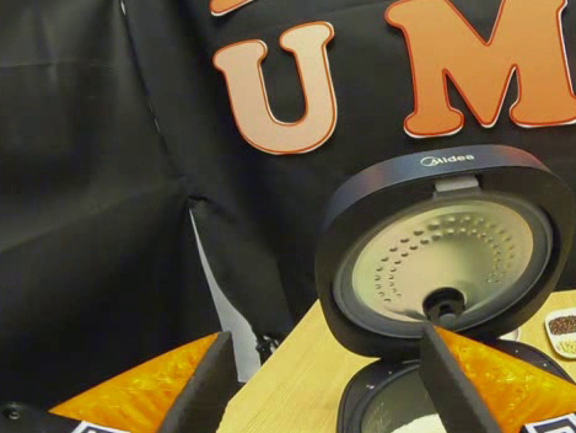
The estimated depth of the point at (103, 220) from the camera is 86.0cm.
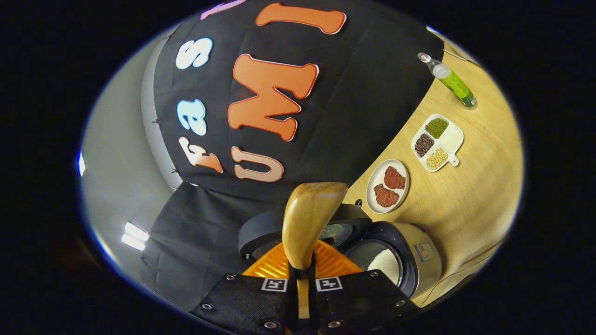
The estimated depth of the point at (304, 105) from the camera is 47.7cm.
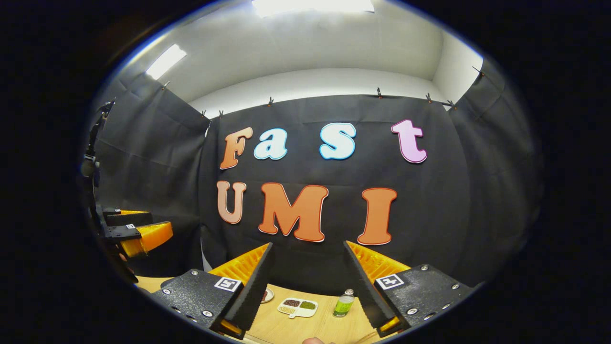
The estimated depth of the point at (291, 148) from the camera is 80.6cm.
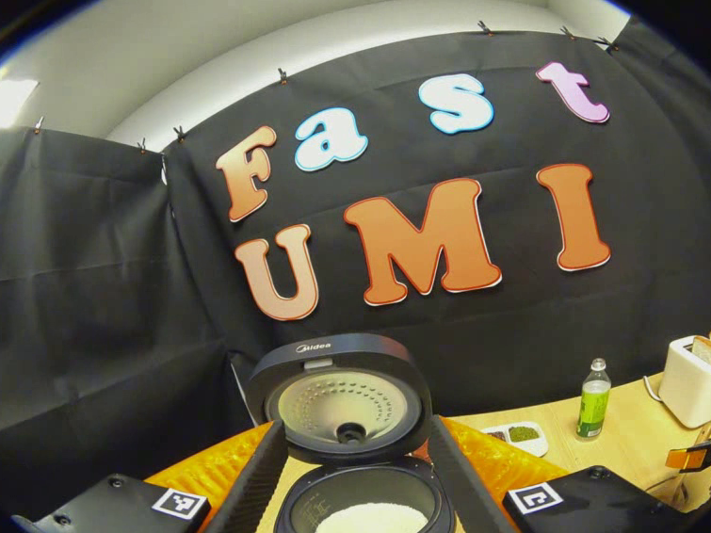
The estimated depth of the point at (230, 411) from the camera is 99.0cm.
